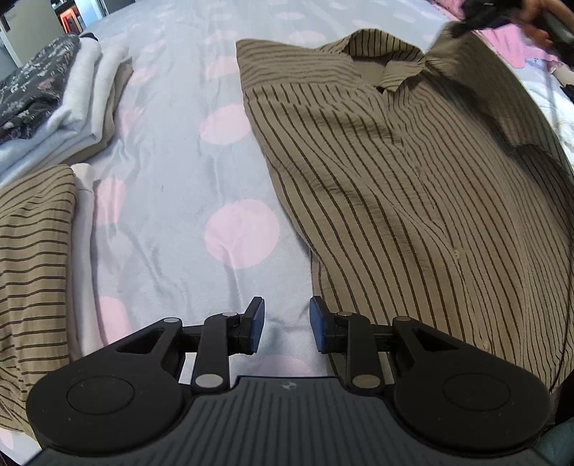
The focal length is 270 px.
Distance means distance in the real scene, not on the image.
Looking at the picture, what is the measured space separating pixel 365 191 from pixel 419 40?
0.459 m

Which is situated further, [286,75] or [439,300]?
[286,75]

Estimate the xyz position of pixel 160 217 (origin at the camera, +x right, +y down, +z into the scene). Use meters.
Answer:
(-0.129, -0.019, 0.235)

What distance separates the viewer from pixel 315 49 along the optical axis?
0.302 m

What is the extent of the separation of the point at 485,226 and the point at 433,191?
68 millimetres

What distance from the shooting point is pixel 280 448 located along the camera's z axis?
3.9cm

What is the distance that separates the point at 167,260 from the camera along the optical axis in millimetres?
219

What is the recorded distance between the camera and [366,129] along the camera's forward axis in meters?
0.239

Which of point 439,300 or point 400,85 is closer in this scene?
point 439,300

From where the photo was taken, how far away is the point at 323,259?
0.675 ft

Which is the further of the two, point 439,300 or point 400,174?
point 400,174

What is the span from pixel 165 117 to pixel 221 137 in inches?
3.89

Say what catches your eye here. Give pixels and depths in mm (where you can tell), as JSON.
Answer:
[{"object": "brown striped shirt", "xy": [412, 172], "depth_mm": 227}, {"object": "spotted bedsheet", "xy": [187, 200], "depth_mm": 242}, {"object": "folded striped garment", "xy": [32, 258]}]

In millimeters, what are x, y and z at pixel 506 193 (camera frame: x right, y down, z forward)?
(242, -49, 228)

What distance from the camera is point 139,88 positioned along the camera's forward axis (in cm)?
32.8

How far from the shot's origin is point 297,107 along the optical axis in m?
0.247

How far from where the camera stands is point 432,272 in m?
0.193

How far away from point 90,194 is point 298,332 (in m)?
0.259
